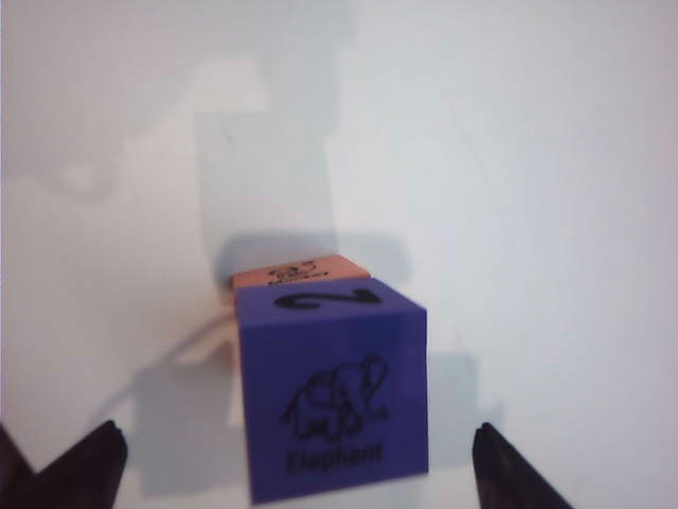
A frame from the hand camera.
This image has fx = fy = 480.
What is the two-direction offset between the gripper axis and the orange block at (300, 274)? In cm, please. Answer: 1.1 cm to the left and 2.4 cm down.
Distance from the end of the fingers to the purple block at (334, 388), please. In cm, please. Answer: 2.9 cm.
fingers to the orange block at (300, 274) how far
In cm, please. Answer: 9.7 cm.
